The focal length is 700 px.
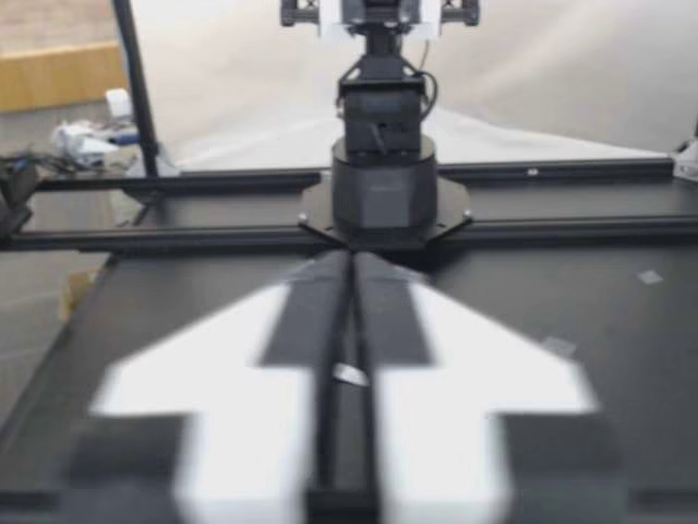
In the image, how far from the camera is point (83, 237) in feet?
2.69

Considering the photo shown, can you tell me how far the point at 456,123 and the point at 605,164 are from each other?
0.868 feet

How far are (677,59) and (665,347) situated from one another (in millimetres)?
576

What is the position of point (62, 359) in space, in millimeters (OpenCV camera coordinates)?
(-262, 81, 643)

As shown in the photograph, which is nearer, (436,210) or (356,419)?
(356,419)

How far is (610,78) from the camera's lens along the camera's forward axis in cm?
104.2

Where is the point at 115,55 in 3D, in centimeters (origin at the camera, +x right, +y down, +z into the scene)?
(-136.4, -128.4, 410.8)

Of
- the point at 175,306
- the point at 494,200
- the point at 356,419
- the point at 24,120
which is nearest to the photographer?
the point at 356,419

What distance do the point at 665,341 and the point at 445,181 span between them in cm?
35.9

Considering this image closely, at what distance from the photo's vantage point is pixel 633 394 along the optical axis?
56.6 centimetres

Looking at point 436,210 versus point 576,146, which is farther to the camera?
point 576,146

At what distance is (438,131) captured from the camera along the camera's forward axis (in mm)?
1131

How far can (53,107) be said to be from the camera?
418.7 cm

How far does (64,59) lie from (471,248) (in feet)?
13.13

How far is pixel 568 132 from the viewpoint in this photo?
3.591ft

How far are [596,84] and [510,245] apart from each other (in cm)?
40.2

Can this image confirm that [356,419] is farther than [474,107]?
No

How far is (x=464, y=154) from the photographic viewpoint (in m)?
1.05

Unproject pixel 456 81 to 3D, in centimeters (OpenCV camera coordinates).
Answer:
(17.7, -30.4, 110.8)

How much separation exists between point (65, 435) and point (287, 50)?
66.4 cm

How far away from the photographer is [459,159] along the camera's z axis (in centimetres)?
103.3

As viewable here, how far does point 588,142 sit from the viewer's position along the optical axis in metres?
1.08

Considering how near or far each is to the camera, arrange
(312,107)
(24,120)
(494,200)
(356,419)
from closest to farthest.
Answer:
1. (356,419)
2. (494,200)
3. (312,107)
4. (24,120)
